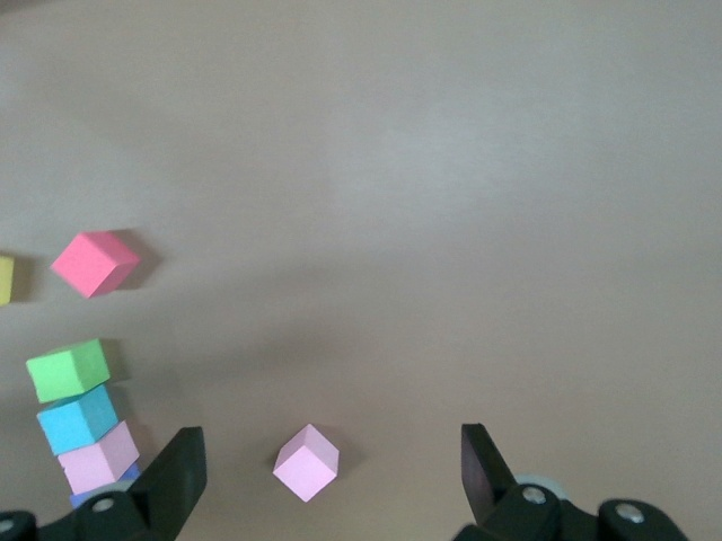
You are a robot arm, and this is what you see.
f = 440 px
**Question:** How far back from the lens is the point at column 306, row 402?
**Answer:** approx. 62.2 centimeters

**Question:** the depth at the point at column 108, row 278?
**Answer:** approx. 55.0 centimeters

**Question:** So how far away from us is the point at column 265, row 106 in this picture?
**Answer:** approx. 56.5 centimeters

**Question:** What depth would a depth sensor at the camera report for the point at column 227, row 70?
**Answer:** approx. 55.9 centimeters

